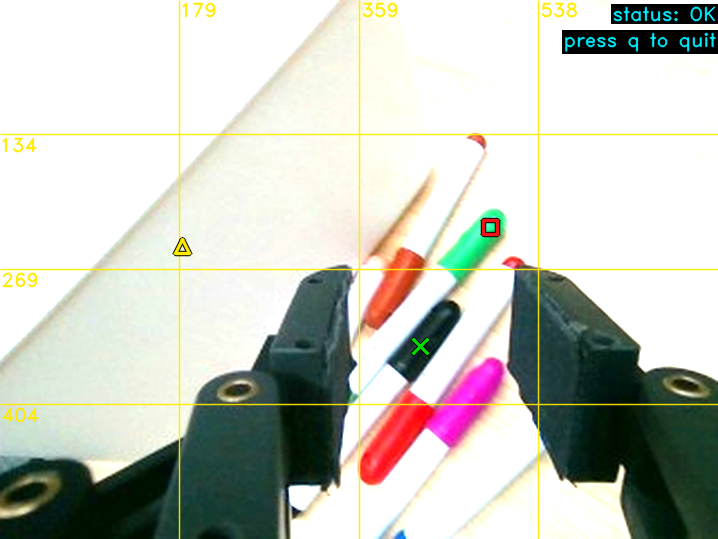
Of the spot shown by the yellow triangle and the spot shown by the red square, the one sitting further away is the spot shown by the red square.
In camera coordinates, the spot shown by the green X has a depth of 245mm.
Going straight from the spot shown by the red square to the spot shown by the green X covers 75mm.
